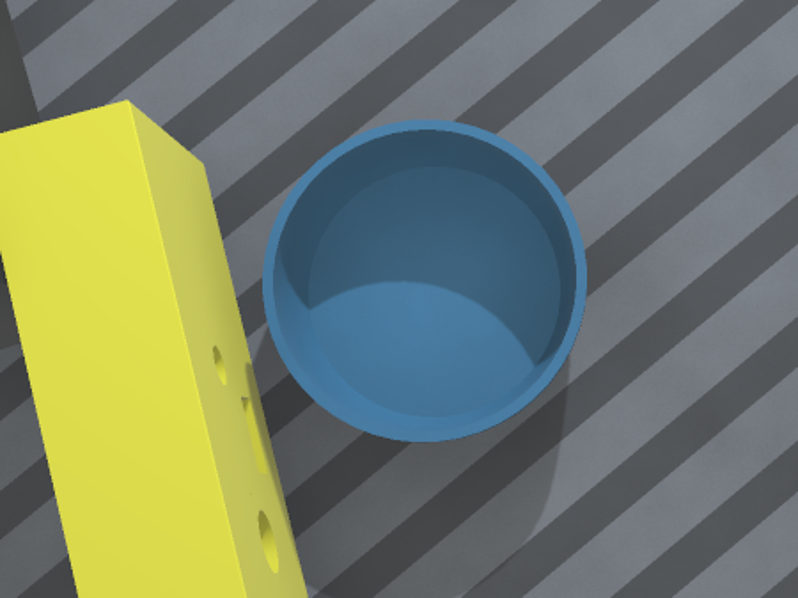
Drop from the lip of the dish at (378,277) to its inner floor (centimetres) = 3.1 cm
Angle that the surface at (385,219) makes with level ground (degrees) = 0 deg
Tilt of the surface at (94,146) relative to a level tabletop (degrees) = 0 deg
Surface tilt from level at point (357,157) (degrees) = 84 deg
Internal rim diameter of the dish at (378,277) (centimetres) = 9.9 cm
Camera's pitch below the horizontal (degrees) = 80 deg
